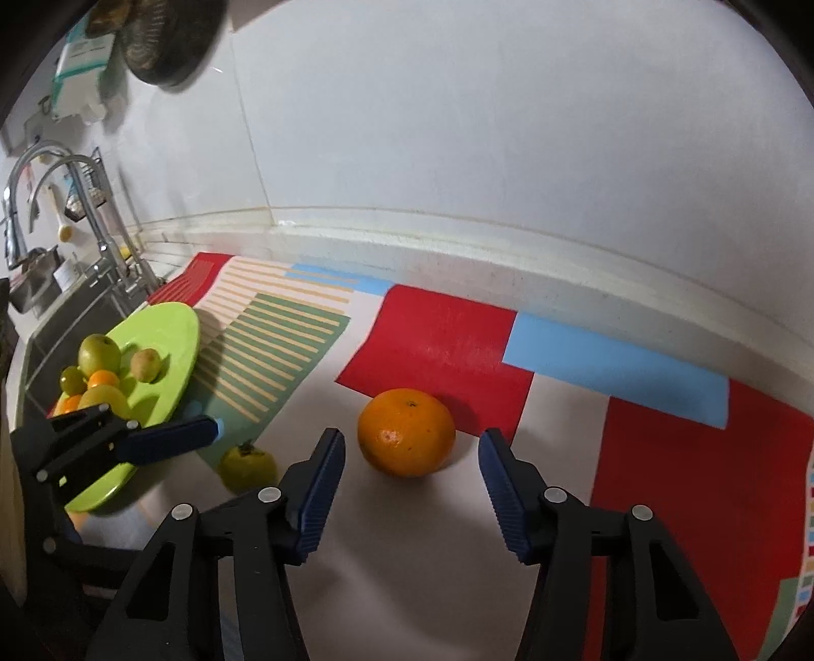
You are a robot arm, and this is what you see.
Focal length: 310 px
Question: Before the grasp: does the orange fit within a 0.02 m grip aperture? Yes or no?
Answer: no

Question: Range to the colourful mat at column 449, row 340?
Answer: roughly 0.184 m

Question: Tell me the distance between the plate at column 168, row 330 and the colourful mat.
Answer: roughly 0.243 m

